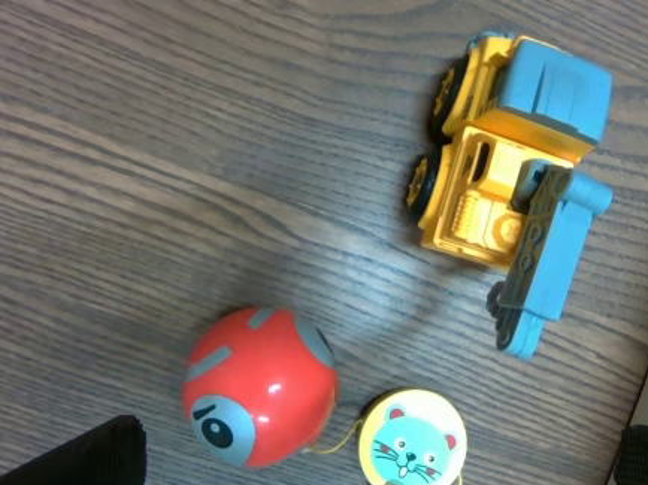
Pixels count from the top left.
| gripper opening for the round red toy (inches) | 2.1 |
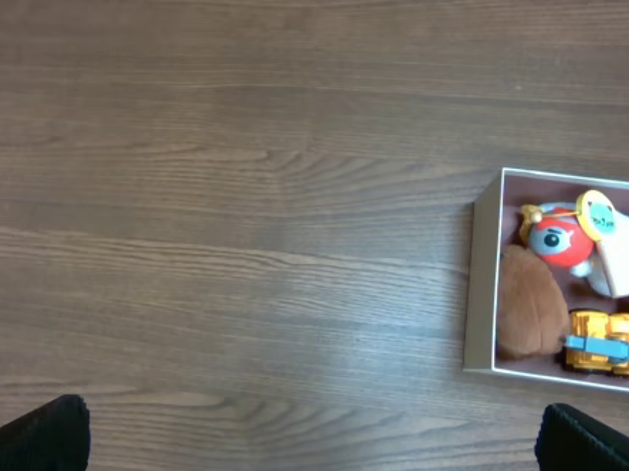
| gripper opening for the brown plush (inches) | 2.3 |
